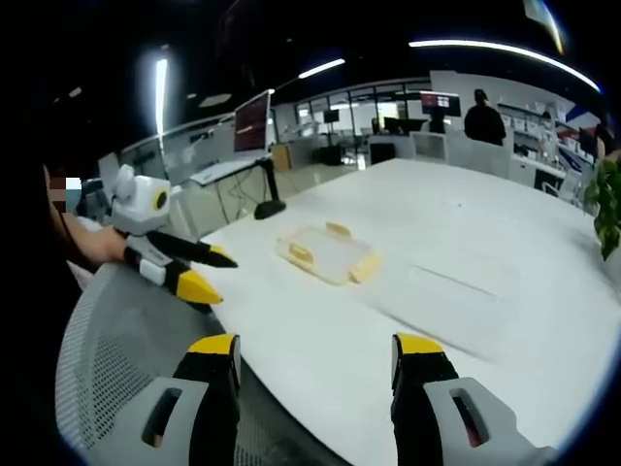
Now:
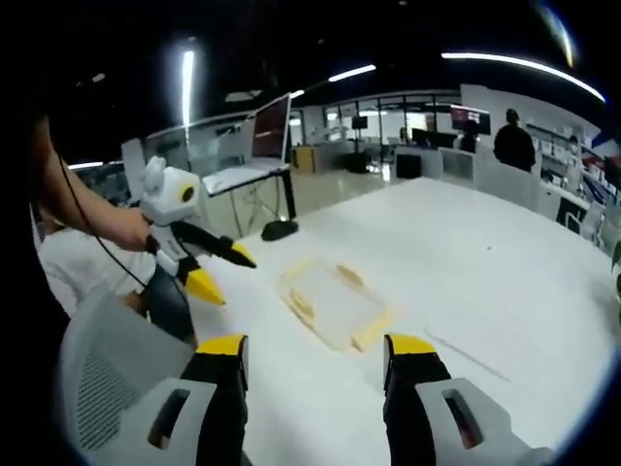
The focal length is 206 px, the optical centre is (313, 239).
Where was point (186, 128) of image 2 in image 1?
[160, 137]
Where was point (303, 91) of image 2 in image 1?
[274, 90]
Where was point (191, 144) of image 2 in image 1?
[166, 153]
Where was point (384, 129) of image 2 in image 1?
[356, 121]
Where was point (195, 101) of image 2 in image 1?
[169, 109]
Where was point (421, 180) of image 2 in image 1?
[395, 160]
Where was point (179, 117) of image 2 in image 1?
[153, 127]
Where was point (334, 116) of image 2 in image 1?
[305, 112]
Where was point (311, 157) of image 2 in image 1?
[287, 154]
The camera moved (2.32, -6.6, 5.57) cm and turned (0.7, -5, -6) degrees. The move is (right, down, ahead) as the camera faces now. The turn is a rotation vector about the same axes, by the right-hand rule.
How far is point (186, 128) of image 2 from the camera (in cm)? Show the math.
Same point in image 1: (160, 137)
Lens distortion: too large to triangulate
Depth ≈ 396.6 cm
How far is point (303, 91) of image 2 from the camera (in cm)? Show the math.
Same point in image 1: (274, 90)
Lens distortion: too large to triangulate
Depth ≈ 430.5 cm
